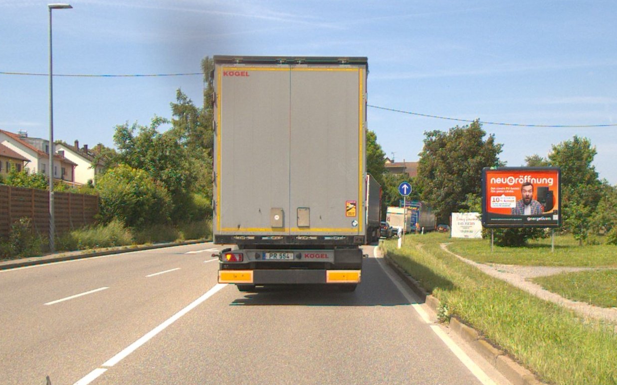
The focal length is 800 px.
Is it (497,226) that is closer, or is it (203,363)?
(203,363)

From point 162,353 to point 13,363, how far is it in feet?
4.99

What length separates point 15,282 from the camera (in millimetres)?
17461

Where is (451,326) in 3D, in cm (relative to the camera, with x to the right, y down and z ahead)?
(196, 175, 1091)

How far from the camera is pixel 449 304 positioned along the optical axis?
11.5m

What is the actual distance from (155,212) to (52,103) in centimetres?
1248

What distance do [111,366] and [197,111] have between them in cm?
6185

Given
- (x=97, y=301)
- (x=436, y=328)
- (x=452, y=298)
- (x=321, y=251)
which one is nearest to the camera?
(x=436, y=328)

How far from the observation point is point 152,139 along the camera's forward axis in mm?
44301

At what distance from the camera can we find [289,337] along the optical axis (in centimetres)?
985

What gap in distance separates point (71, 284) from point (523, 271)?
16.9 m

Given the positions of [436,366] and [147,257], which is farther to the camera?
[147,257]

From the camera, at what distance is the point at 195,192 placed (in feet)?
173

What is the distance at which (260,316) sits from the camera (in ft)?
39.7

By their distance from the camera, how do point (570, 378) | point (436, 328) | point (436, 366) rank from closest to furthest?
point (570, 378), point (436, 366), point (436, 328)

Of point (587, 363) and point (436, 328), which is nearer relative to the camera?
point (587, 363)

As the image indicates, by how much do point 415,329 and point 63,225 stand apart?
2207 centimetres

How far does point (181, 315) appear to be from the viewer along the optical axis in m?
12.2

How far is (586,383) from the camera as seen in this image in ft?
20.2

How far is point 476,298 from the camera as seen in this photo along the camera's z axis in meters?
11.4

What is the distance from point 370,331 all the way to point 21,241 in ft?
56.5

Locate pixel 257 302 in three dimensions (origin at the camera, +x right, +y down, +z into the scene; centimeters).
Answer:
(-87, 181, 1383)

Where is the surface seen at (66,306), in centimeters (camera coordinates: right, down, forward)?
(-391, 177, 1319)
